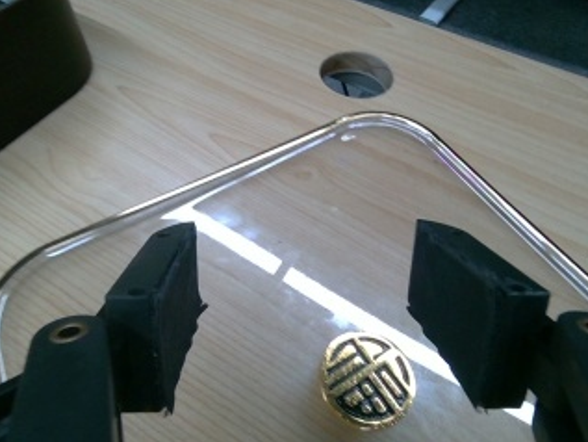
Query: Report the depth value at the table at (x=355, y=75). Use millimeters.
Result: 285
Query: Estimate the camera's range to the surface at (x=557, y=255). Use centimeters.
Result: 20.9
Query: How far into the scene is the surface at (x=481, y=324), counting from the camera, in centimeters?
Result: 7.7
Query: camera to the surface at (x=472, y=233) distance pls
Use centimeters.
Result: 21.3
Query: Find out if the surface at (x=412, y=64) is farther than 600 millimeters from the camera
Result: No
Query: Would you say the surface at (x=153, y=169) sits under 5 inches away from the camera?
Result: No
